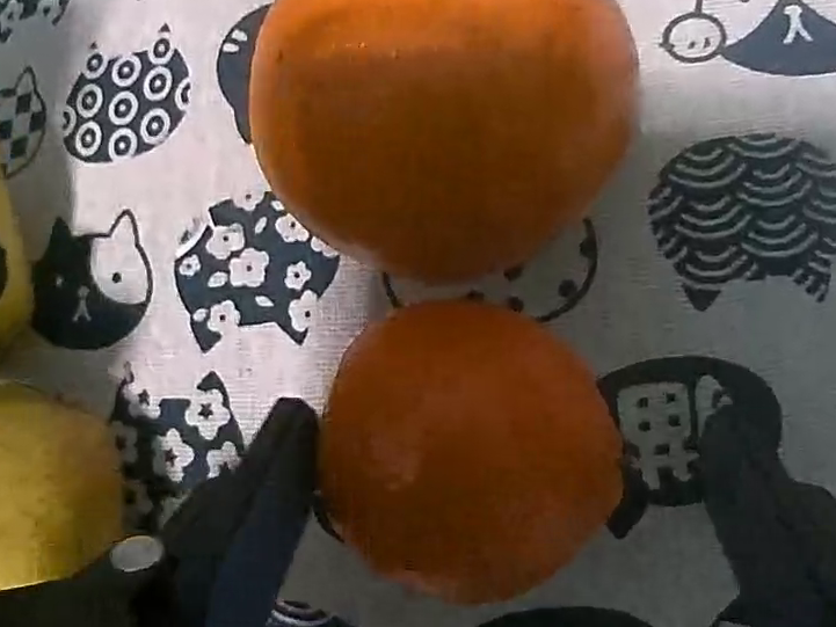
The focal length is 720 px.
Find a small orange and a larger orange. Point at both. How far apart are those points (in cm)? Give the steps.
Small orange: pixel (473, 446), depth: about 9.4 cm
Larger orange: pixel (448, 64), depth: about 9.5 cm
Gap across the image: about 5.2 cm
Depth gap = 9.5 - 9.4 = 0.1 cm
Total distance = sqrt(gap across the image^2 + depth gap^2) = sqrt(5.2^2 + 0.1^2) = 5.2 cm
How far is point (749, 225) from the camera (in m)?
0.13
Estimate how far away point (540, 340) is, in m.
0.10
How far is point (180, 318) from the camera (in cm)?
14.7
